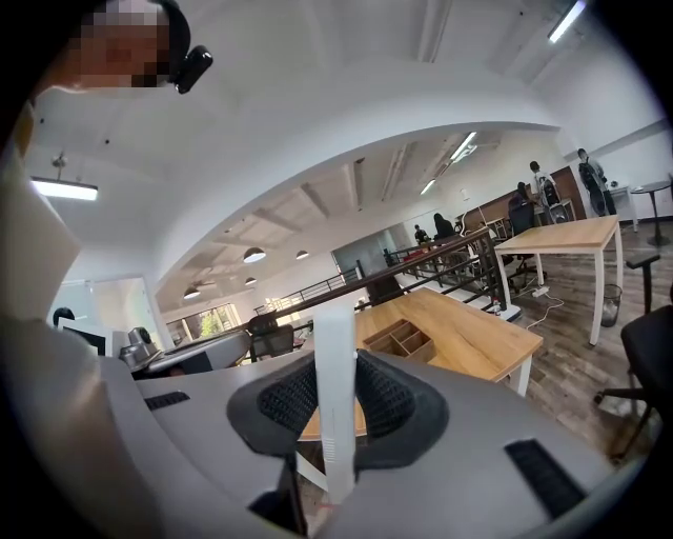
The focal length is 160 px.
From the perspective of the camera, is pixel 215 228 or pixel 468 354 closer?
pixel 468 354

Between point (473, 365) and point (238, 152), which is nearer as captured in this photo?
point (473, 365)

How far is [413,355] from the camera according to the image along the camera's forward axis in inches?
20.11

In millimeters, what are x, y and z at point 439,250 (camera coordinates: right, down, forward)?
(1027, -206, 1477)

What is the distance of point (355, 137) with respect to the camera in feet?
4.67

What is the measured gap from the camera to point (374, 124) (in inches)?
54.15

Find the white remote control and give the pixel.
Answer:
(338, 338)

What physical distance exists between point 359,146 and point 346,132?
0.24m

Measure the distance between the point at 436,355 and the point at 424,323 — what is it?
27.9 centimetres

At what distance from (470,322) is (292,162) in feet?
6.71

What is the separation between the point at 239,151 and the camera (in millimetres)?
1539

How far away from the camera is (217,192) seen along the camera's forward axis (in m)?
1.65

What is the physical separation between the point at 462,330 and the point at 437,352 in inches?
6.68

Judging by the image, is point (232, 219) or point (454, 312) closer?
point (454, 312)

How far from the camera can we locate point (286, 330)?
125.9 cm

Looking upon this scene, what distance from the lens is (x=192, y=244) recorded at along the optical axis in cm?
179.8

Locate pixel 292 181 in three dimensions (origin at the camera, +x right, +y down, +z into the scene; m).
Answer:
(-0.527, -0.999, 1.623)

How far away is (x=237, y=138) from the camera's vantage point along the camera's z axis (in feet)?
4.95
